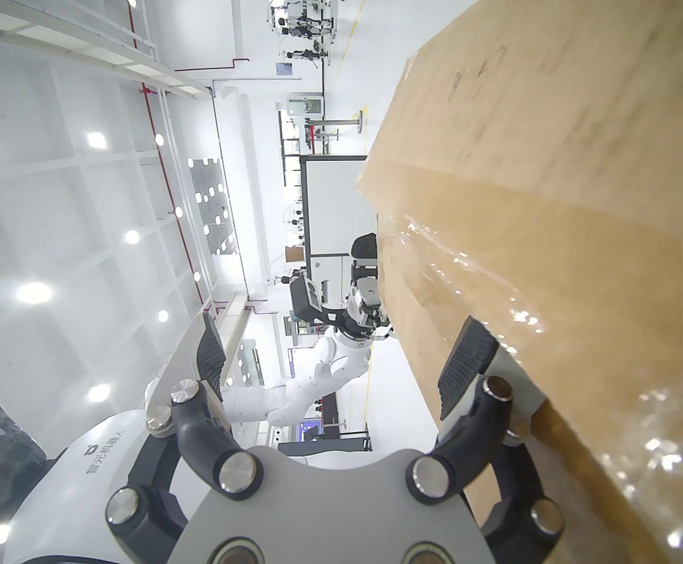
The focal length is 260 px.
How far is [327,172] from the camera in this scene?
2.920ft

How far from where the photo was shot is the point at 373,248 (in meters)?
0.40

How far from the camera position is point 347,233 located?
1001mm

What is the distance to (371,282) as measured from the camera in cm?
40.9

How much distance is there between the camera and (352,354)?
1.565 ft

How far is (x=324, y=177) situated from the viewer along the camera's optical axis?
89.5 centimetres

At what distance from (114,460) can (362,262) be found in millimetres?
452

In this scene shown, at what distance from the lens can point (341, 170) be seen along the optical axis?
894mm

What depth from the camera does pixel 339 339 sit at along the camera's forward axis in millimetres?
472

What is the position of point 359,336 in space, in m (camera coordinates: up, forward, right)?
(-0.085, 0.453, 0.039)

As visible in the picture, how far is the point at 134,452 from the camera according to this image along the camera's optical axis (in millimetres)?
374

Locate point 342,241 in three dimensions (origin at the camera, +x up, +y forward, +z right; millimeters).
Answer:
(181, 1014, 20)

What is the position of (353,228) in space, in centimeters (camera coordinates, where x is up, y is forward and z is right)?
(22.6, 99.8, 6.1)

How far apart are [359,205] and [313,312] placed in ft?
2.23
